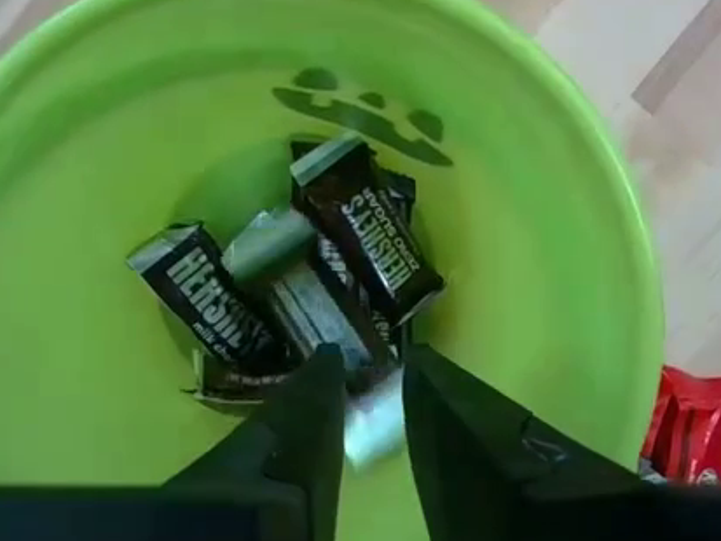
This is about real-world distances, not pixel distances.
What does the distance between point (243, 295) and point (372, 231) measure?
0.161ft

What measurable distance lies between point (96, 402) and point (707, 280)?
232 millimetres

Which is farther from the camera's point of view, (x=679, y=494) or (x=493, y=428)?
(x=493, y=428)

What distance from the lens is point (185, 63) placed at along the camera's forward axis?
0.13 meters

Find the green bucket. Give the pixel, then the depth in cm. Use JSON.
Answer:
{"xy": [41, 318], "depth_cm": 13.8}

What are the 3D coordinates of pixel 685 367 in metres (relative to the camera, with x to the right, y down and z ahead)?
(0.133, 0.040, 0.241)

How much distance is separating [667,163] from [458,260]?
0.11 m

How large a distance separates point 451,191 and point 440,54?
0.06 meters

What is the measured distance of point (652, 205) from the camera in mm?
232

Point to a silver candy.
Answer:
(369, 430)

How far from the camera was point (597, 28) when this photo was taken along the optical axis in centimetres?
22.3

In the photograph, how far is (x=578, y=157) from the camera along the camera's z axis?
0.374 feet

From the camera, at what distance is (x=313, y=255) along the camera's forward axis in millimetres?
177

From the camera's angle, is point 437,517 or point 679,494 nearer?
point 679,494

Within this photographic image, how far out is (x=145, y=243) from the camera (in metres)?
0.19

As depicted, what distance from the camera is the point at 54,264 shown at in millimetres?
143

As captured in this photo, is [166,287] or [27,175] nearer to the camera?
[27,175]

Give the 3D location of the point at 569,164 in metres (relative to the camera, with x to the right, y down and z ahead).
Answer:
(0.042, -0.022, 0.118)

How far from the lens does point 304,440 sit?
0.07m
